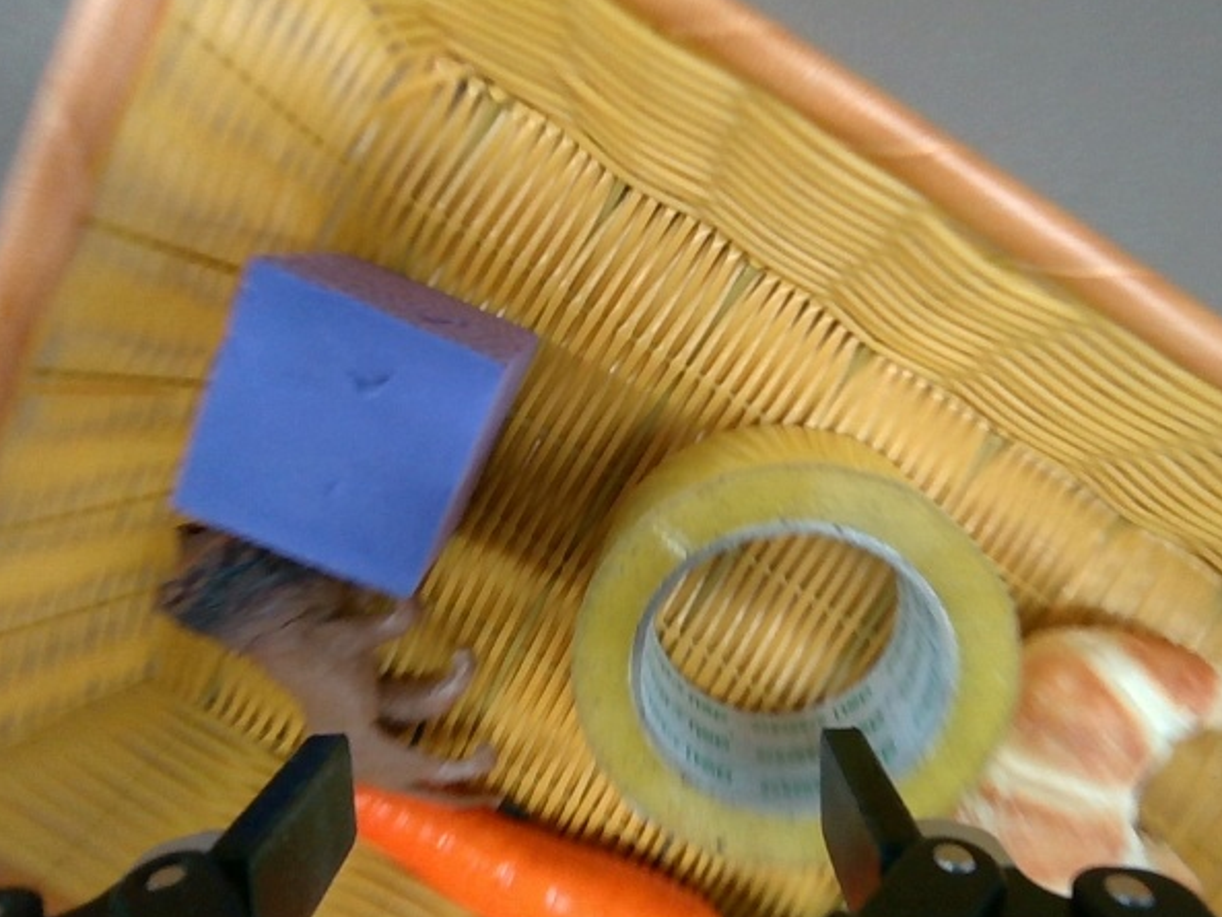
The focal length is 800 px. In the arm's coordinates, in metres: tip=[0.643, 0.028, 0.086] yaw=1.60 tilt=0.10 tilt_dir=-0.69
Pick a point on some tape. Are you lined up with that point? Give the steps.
Tape: at (726, 777)
Where the gripper would land: (608, 654)
Offset right in the image ≈ 0.031 m
Offset up in the image ≈ -0.042 m
Image right, in the arm's axes = (cos(yaw), sin(yaw)) = (cos(1.60), sin(1.60)) = (-0.029, 1.000)
Image up, in the arm's axes = (-sin(yaw), cos(yaw)) = (-1.000, -0.029)
Move = offset right × image right + offset up × image up = 0.031 × (-0.029, 1.000) + (-0.042) × (-1.000, -0.029) = (0.041, 0.032) m
Goal = tip + move = (0.643, 0.028) + (0.041, 0.032) = (0.684, 0.060) m
Length of the move = √(0.041² + 0.032²) = 0.052 m
Lined up (within 0.02 m)? 0.052 ≥ 0.02, so no
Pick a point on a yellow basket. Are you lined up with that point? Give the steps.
Yellow basket: at (575, 141)
Where the gripper would land: (608, 654)
Offset right in the image ≈ -0.010 m
Offset up in the image ≈ 0.131 m
Image right, in the arm's axes = (cos(yaw), sin(yaw)) = (cos(1.60), sin(1.60)) = (-0.029, 1.000)
Image up, in the arm's axes = (-sin(yaw), cos(yaw)) = (-1.000, -0.029)
Move = offset right × image right + offset up × image up = -0.010 × (-0.029, 1.000) + 0.131 × (-1.000, -0.029) = (-0.131, -0.014) m
Goal = tip + move = (0.643, 0.028) + (-0.131, -0.014) = (0.512, 0.014) m
Length of the move = √((-0.131)² + (-0.014)²) = 0.132 m
Lined up (within 0.02 m)? 0.132 ≥ 0.02, so no
